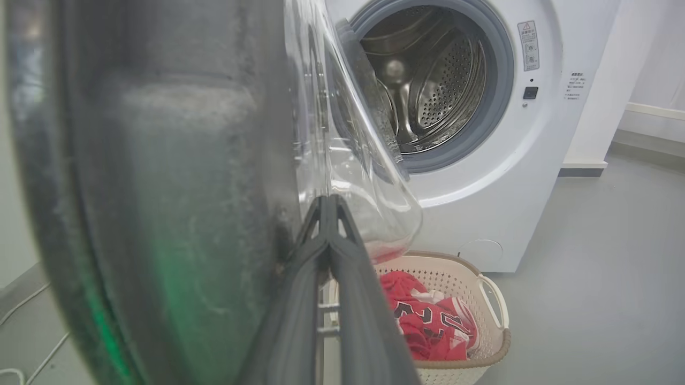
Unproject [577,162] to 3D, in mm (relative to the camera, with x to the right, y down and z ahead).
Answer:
(1044, -93, 1119)

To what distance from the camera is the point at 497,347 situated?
16.27 inches

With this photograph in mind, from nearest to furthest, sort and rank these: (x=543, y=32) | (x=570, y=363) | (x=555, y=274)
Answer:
(x=543, y=32)
(x=570, y=363)
(x=555, y=274)

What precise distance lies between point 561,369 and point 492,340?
21.7cm

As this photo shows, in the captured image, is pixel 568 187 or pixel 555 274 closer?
pixel 555 274

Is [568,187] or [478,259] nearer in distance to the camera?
[478,259]

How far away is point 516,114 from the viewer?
498mm

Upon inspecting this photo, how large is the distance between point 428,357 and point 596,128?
3.976 feet

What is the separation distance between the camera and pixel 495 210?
0.58 m

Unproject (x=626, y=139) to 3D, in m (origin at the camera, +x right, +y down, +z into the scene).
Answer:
(1.540, -0.236, 1.328)

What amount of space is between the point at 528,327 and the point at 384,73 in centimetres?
76.9

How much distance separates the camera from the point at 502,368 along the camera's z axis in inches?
19.88

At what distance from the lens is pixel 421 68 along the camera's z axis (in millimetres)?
790

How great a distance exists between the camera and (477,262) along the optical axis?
668 mm

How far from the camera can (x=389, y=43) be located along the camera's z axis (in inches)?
30.00

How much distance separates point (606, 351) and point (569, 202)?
0.64 m

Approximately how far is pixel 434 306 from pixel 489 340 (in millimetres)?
113

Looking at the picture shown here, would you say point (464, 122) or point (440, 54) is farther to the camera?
point (440, 54)

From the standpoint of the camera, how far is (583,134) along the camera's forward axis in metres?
1.06

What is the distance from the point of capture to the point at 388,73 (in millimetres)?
812

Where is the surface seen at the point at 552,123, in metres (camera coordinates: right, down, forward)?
(0.398, -0.112, 0.480)

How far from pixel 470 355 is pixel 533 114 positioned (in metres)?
0.46

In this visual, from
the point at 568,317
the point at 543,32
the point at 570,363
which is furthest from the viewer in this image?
the point at 568,317
